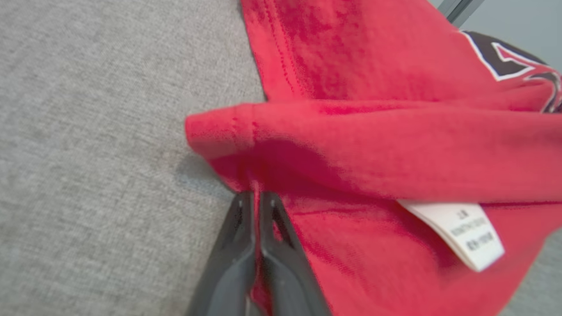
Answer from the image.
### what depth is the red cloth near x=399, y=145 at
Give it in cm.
About 10.1 centimeters

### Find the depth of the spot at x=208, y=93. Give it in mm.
About 119 millimeters

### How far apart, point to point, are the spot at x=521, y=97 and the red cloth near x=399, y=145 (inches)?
About 3.2 inches

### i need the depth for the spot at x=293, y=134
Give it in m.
About 0.090 meters

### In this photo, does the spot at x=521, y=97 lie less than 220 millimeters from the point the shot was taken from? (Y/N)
Y

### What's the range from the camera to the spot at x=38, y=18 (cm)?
About 10.7 centimeters

